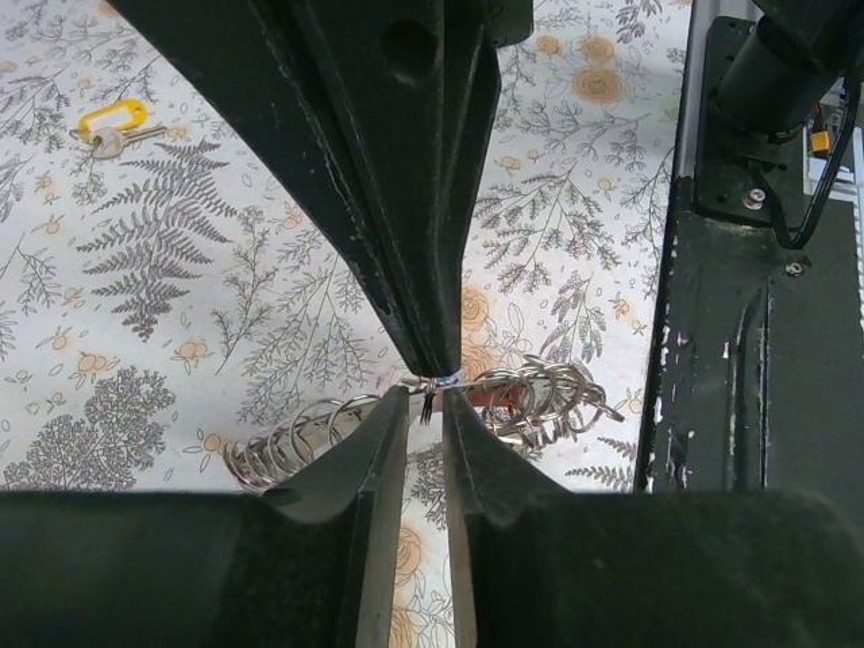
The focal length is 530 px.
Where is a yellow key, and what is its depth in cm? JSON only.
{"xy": [127, 114], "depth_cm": 38.7}
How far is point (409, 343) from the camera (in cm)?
12.2
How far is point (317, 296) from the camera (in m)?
0.332
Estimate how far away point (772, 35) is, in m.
0.323
